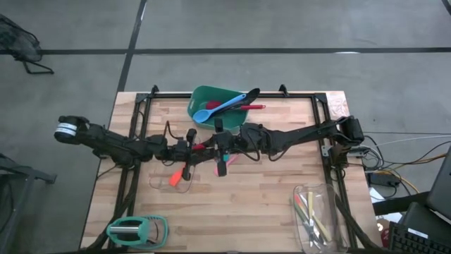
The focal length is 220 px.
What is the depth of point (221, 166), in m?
0.683
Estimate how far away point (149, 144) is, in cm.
73.6
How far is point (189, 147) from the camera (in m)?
0.806
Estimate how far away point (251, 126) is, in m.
0.658
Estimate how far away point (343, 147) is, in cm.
77.6
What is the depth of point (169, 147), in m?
0.803
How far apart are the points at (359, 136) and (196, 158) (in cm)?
51.8
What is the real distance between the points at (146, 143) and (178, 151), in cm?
10.8
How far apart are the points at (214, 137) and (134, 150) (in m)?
0.293
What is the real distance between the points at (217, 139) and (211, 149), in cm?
4.0
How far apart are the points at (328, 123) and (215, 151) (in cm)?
35.2
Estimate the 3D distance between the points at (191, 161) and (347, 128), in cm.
51.0
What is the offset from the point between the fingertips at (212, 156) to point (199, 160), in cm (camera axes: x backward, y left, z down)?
-0.7, 4.6, 1.6
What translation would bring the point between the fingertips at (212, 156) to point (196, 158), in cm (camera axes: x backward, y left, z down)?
1.3, 5.6, 0.6
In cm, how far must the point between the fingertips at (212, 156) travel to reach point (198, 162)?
5.8
